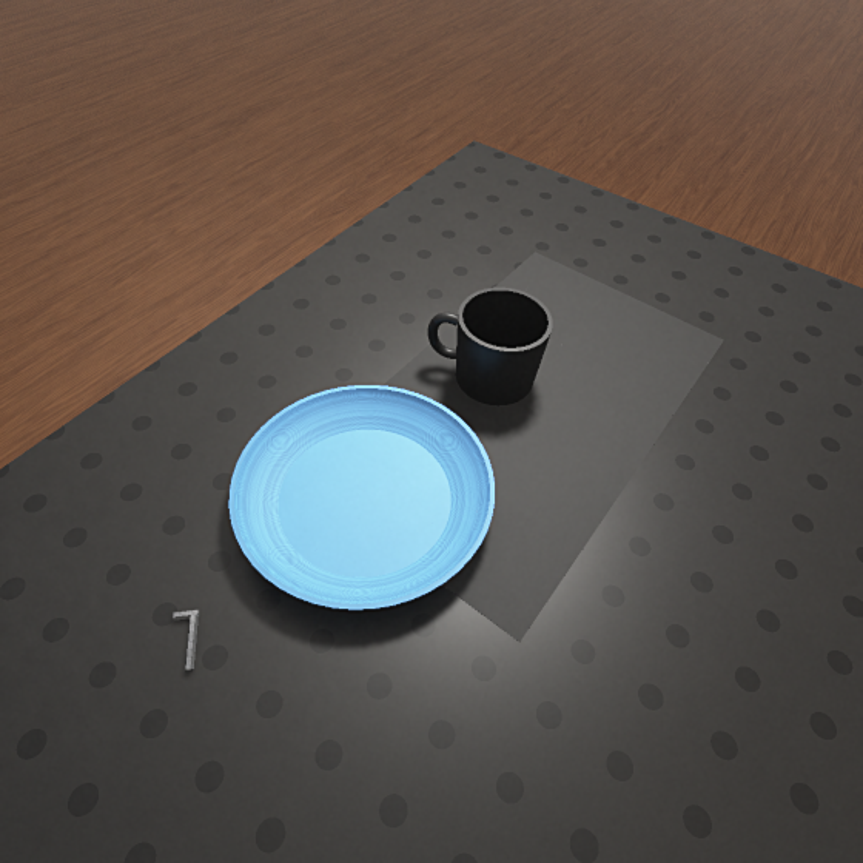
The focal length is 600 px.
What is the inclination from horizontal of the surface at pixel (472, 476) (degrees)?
~36 deg
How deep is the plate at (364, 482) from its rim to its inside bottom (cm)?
~2.3 centimeters
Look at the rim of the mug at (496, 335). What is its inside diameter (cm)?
~7.9 centimeters
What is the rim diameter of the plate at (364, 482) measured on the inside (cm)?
~20.8 centimeters
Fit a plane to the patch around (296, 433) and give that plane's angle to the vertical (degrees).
~57 deg
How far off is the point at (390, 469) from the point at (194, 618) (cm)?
~19.5 centimeters
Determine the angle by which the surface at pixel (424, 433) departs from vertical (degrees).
~60 deg
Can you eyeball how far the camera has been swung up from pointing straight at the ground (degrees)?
~38 deg
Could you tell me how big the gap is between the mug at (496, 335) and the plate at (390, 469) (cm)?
~4.2 centimeters
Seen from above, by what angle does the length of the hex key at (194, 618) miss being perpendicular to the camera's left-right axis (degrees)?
~12 deg
